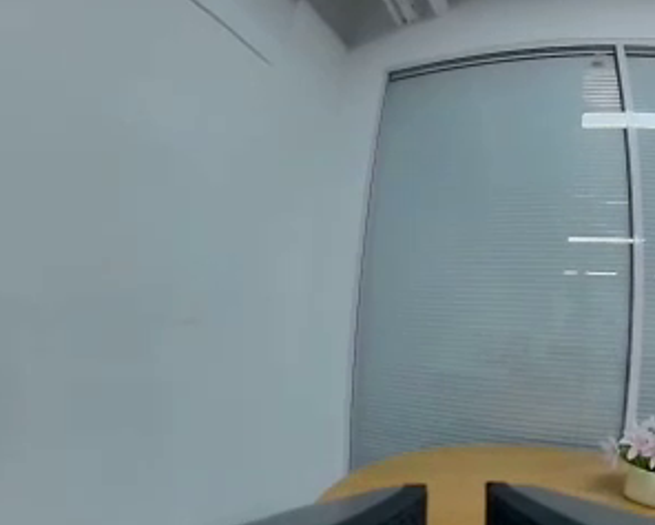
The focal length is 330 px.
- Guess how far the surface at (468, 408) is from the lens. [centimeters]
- 97.9 centimeters
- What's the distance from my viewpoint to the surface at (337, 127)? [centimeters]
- 158.3 centimeters
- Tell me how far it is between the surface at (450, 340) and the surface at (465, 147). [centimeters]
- 75.2 centimeters
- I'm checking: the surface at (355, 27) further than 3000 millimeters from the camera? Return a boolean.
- false
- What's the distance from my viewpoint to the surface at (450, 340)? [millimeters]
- 1075 millimeters
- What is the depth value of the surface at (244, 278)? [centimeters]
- 117.2 centimeters
